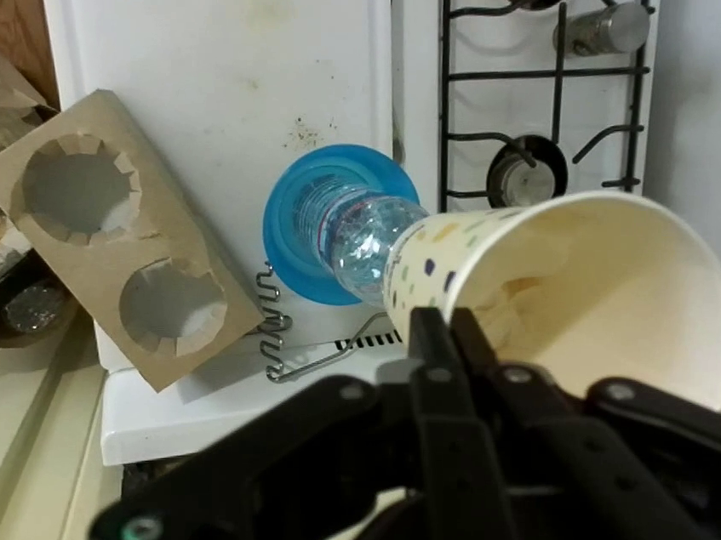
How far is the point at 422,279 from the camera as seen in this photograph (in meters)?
0.200

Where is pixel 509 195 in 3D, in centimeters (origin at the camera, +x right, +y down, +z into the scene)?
(16.1, -8.1, 69.5)

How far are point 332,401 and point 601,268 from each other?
5.35 inches

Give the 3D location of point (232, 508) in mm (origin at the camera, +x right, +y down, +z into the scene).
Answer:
(-19, 35, 89)

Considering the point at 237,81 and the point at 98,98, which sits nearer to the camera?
the point at 98,98

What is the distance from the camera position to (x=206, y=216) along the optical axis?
1.816 feet

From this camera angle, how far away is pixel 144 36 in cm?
50.5

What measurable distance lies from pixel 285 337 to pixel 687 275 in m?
0.448

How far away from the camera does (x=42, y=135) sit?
0.433 m

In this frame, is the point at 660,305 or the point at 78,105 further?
the point at 78,105

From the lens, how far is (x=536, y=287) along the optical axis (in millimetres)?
241

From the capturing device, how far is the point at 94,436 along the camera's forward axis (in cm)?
62.9

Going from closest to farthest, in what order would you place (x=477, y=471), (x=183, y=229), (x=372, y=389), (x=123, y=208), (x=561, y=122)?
(x=477, y=471) < (x=372, y=389) < (x=183, y=229) < (x=123, y=208) < (x=561, y=122)

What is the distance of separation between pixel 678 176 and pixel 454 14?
356 mm

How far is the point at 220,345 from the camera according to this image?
505 millimetres

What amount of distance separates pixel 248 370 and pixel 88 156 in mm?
236

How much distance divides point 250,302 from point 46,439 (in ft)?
1.007

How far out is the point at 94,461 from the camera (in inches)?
22.48

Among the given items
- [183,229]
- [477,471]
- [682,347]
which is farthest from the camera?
[183,229]

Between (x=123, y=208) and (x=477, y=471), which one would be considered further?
(x=123, y=208)

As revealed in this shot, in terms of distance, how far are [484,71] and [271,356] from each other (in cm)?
36.4

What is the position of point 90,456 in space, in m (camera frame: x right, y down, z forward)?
(-0.260, 0.180, 0.584)

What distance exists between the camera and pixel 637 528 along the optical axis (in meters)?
0.078
